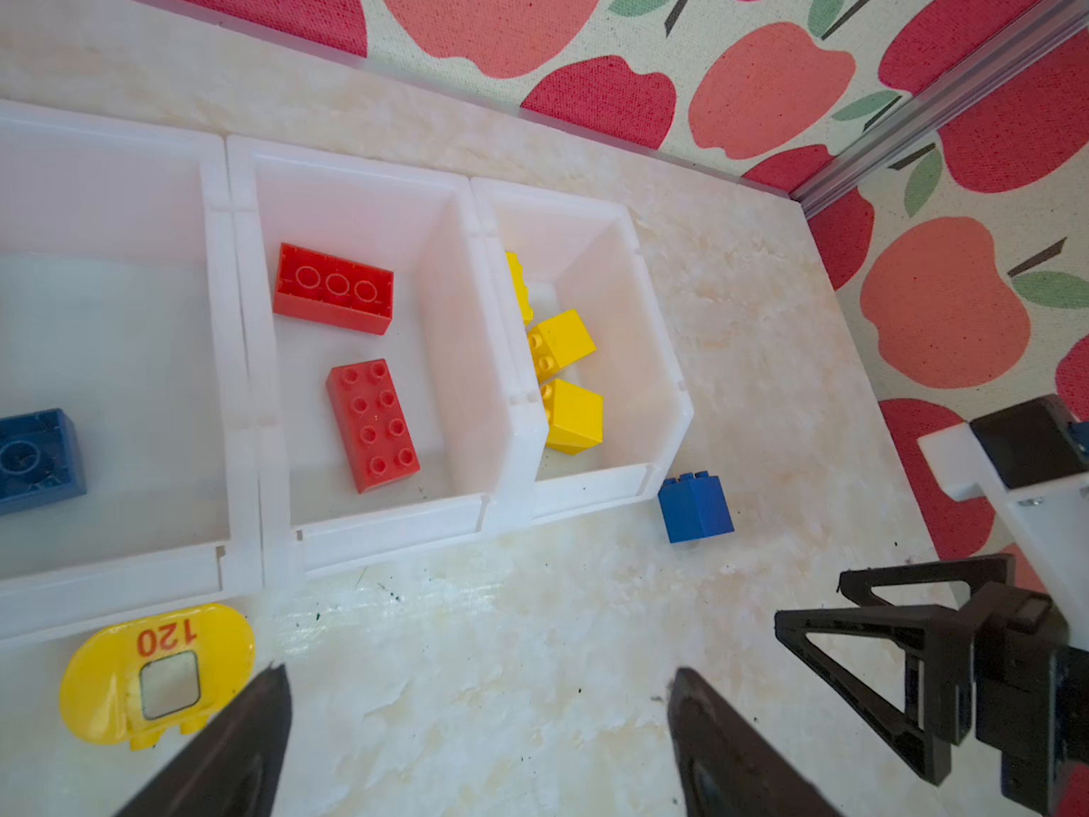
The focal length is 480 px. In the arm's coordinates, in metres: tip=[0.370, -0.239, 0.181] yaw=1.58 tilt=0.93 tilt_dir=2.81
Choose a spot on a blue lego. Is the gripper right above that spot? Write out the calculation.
Blue lego: at (695, 508)
Spot straight below the gripper: (333, 656)
Offset right in the image ~ 0.233 m
Offset up in the image ~ 0.082 m
Image right, in the arm's axes = (cos(yaw), sin(yaw)) = (cos(1.58), sin(1.58)) = (-0.009, 1.000)
Image up, in the arm's axes = (-sin(yaw), cos(yaw)) = (-1.000, -0.009)
Move = offset right * image right + offset up * image up = 0.233 * (-0.009, 1.000) + 0.082 * (-1.000, -0.009) = (-0.084, 0.232) m
Target = tip + move = (0.370, -0.239) + (-0.084, 0.232) = (0.286, -0.007) m
Distance to move = sqrt((-0.084)**2 + 0.232**2) = 0.247 m
Lined up (within 0.02 m)? 0.247 >= 0.02, so no
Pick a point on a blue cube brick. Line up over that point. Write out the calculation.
Blue cube brick: at (21, 455)
Spot straight below the gripper: (333, 656)
Offset right in the image ~ -0.134 m
Offset up in the image ~ 0.074 m
Image right, in the arm's axes = (cos(yaw), sin(yaw)) = (cos(1.58), sin(1.58)) = (-0.009, 1.000)
Image up, in the arm's axes = (-sin(yaw), cos(yaw)) = (-1.000, -0.009)
Move = offset right * image right + offset up * image up = -0.134 * (-0.009, 1.000) + 0.074 * (-1.000, -0.009) = (-0.073, -0.135) m
Target = tip + move = (0.370, -0.239) + (-0.073, -0.135) = (0.297, -0.374) m
Distance to move = sqrt((-0.073)**2 + (-0.135)**2) = 0.153 m
Lined up before the move (within 0.02 m)? 0.153 >= 0.02, so no
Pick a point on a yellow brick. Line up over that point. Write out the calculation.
Yellow brick: at (571, 404)
Spot straight below the gripper: (333, 656)
Offset right in the image ~ 0.129 m
Offset up in the image ~ 0.135 m
Image right, in the arm's axes = (cos(yaw), sin(yaw)) = (cos(1.58), sin(1.58)) = (-0.009, 1.000)
Image up, in the arm's axes = (-sin(yaw), cos(yaw)) = (-1.000, -0.009)
Move = offset right * image right + offset up * image up = 0.129 * (-0.009, 1.000) + 0.135 * (-1.000, -0.009) = (-0.136, 0.128) m
Target = tip + move = (0.370, -0.239) + (-0.136, 0.128) = (0.234, -0.111) m
Distance to move = sqrt((-0.136)**2 + 0.128**2) = 0.187 m
Lined up before the move (within 0.02 m)? 0.187 >= 0.02, so no
